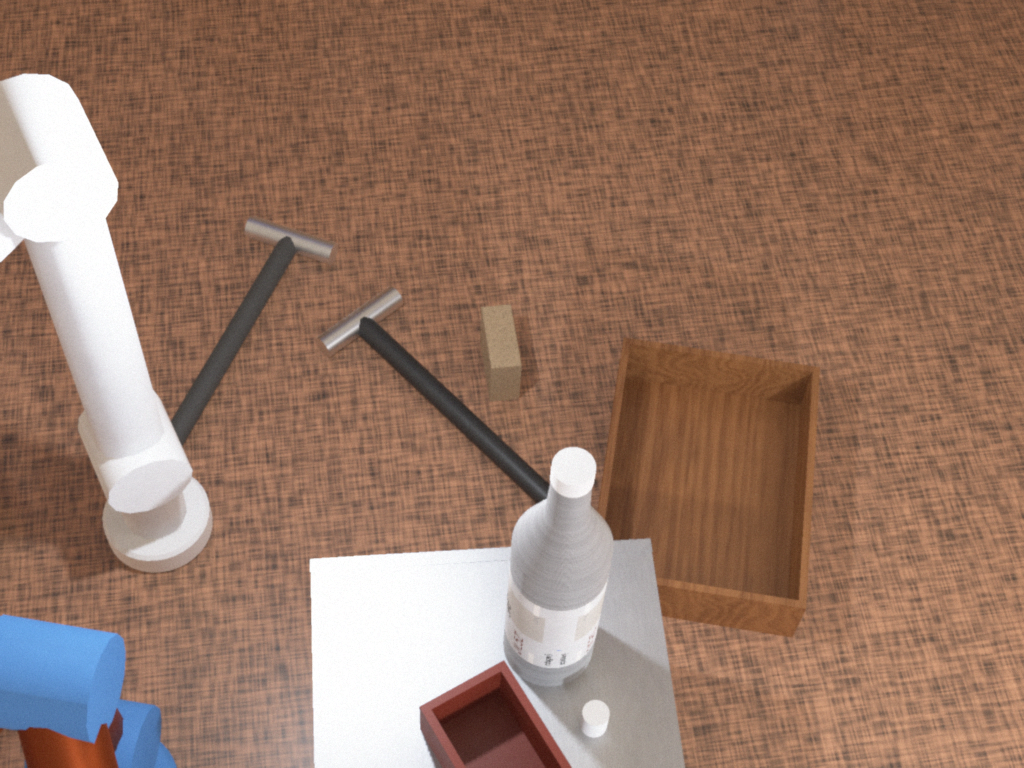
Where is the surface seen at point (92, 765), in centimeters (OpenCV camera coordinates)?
(-32.2, 29.3, 116.1)

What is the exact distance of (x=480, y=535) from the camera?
161.3 centimetres

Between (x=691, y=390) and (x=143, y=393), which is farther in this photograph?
(x=691, y=390)

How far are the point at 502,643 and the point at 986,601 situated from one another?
59.9 centimetres

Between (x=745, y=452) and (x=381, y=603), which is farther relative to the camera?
(x=745, y=452)

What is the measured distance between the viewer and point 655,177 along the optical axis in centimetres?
189.7

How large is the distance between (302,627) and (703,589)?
410 mm

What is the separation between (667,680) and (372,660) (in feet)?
0.811

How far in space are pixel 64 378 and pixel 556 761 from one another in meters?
0.810

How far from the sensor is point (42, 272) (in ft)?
3.897

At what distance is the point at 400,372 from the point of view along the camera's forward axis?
1.704m

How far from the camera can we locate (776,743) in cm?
150.0

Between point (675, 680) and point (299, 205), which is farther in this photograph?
point (299, 205)

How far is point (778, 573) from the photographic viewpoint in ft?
5.245

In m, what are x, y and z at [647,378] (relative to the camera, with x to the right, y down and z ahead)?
(0.154, -0.006, 1.720)

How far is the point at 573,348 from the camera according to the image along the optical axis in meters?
1.750

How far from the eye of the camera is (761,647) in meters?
1.555
